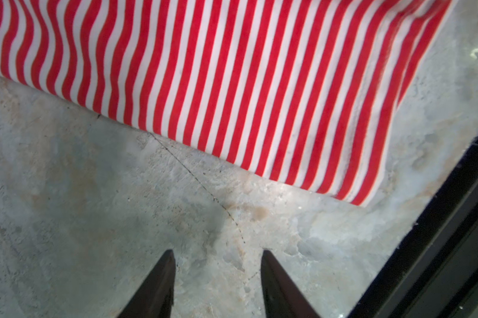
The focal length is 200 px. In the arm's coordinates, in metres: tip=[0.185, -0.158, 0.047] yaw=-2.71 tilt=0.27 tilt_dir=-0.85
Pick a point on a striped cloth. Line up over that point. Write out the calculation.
Striped cloth: pixel (260, 61)
Where the gripper would land: (221, 208)
Gap right in the picture ≈ 0.021 m
Gap up in the picture ≈ 0.088 m
Picture right, in the arm's axes = (cos(yaw), sin(yaw)) = (cos(-2.71), sin(-2.71)) = (-0.908, -0.418)
Picture up, in the arm's axes = (-sin(yaw), cos(yaw)) = (0.418, -0.908)
Move = gap right × picture right + gap up × picture up = 0.021 × (-0.908, -0.418) + 0.088 × (0.418, -0.908) = (0.018, -0.089) m
Goal = tip + move = (0.185, -0.158) + (0.018, -0.089) = (0.203, -0.247) m
Length of the move = √(0.018² + (-0.089)²) = 0.091 m
Lined up to begin with (within 0.02 m)? 0.091 ≥ 0.02, so no
